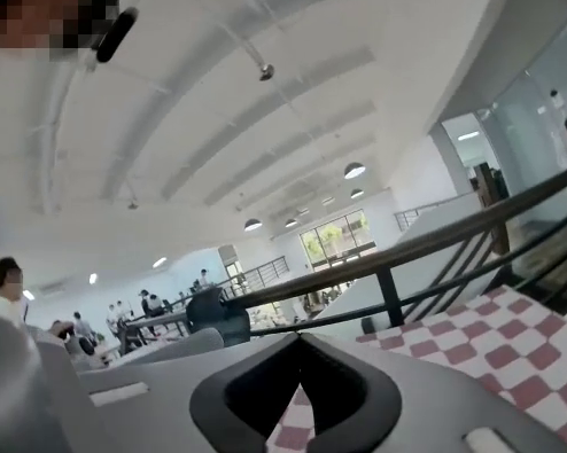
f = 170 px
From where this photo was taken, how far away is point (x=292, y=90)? 2.61m
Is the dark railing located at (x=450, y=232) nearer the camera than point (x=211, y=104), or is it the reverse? the dark railing located at (x=450, y=232)
